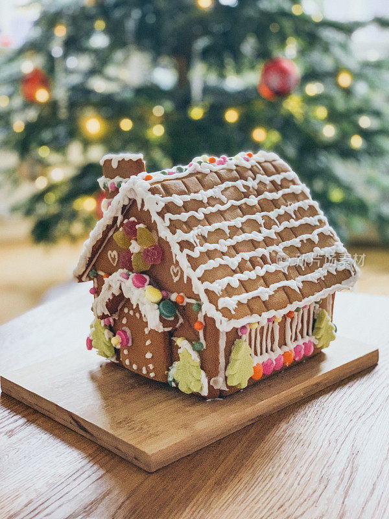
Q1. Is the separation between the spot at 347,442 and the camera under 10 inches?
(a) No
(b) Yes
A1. a

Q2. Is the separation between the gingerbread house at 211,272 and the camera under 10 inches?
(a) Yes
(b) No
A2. b

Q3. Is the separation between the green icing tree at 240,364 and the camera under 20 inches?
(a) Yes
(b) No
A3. b

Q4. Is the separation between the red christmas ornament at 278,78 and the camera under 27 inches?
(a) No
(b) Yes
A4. a

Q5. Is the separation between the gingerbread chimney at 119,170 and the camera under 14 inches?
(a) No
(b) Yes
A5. a

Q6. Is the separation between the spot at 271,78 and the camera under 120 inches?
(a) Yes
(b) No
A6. a

